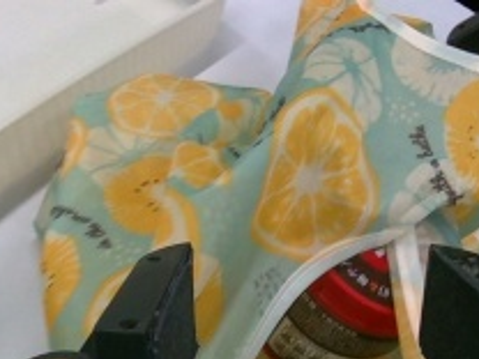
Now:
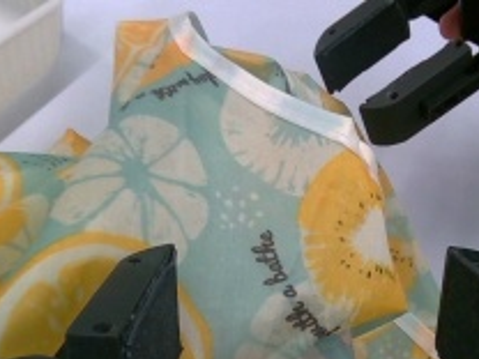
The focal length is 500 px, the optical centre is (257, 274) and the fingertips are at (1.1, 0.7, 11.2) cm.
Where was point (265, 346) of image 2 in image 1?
[414, 196]
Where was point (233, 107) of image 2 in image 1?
[400, 48]
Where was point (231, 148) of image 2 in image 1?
[398, 73]
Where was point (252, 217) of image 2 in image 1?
[410, 116]
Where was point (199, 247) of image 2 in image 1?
[375, 128]
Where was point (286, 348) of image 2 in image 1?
[426, 202]
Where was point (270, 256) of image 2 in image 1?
[422, 140]
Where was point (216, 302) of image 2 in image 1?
[383, 165]
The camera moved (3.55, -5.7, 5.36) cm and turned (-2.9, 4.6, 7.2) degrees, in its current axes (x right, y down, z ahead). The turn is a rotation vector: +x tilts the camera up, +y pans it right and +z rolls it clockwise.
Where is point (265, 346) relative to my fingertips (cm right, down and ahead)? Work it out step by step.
Match in image 1: (414, 196)
Lens distortion: small
Without the rotation = (414, 196) rotated by (2.9, -4.6, -7.2) degrees = (360, 155)
Shift in y = 155 - 346 = -191 px
Pixels from centre = 155 - 274 = -119 px
Depth = (focal length × move down - pixels from centre × move ahead) / shift = (500 × (-5.7) - (-119) × 5.36) / (-191) = (-2850 - (-637.84)) / (-191) = -2212.16 / (-191) = 11.6 cm
Right of the camera = (x - centre x) × depth / focal length = (265 - 257) × 11.6 / 500 = 0.2 cm
Down from the camera = (y - centre y) × depth / focal length = (346 - 274) × 11.6 / 500 = 1.7 cm
From the fingertips = (right, down, depth) - fingertips = (0.2, 1.7, 11.6) - (1.1, 0.7, 11.2) = (-0.9, 1.0, 0.4) cm
Between the fingers? maybe
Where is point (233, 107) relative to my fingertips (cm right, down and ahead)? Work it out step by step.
Match in image 1: (400, 48)
Lens distortion: small
Without the rotation = (400, 48) rotated by (2.9, -4.6, -7.2) degrees = (330, 7)
Shift in y = 7 - 107 = -100 px
Pixels from centre = 7 - 274 = -267 px
Depth = (focal length × move down - pixels from centre × move ahead) / shift = (500 × (-5.7) - (-267) × 5.36) / (-100) = (-2850 - (-1431.12)) / (-100) = -1418.88 / (-100) = 14.2 cm
Right of the camera = (x - centre x) × depth / focal length = (233 - 257) × 14.2 / 500 = -0.7 cm
Down from the camera = (y - centre y) × depth / focal length = (107 - 274) × 14.2 / 500 = -4.7 cm
From the fingertips = (right, down, depth) - fingertips = (-0.7, -4.7, 14.2) - (1.1, 0.7, 11.2) = (-1.8, -5.4, 3.0) cm
Between the fingers? no
